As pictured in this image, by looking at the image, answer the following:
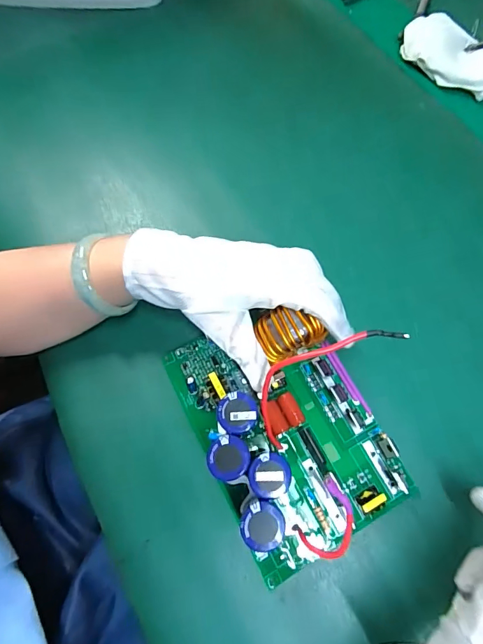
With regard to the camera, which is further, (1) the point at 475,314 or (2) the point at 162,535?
(1) the point at 475,314

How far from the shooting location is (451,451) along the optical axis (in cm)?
31.9

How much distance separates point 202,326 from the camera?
29.9 centimetres

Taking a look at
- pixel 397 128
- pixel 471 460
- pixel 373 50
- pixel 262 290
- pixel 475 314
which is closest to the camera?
pixel 262 290

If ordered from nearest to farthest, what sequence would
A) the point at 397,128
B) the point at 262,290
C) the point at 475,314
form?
the point at 262,290
the point at 475,314
the point at 397,128

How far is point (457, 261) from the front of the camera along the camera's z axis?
0.369 metres

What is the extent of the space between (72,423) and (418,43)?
0.563 meters

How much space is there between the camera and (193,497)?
320 millimetres

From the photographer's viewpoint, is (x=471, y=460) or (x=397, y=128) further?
(x=397, y=128)

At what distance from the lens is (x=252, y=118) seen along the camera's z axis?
0.478 metres

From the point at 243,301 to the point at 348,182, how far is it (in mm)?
219

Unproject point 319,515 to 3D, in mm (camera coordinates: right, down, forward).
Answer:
(61, 149, 301)

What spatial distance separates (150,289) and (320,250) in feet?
0.592

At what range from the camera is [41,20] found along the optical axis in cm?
51.4

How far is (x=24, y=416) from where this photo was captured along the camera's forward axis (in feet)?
1.606

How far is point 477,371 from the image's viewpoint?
343 mm

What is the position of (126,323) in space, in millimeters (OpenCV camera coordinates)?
(-105, 1, 366)

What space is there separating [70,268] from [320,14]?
48.0cm

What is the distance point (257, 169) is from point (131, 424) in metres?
0.313

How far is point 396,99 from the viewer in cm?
43.6

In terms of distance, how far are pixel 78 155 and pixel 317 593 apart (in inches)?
20.36

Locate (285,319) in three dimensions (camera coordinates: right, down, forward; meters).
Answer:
(0.034, -0.002, 0.294)

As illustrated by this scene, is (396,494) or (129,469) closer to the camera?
(396,494)
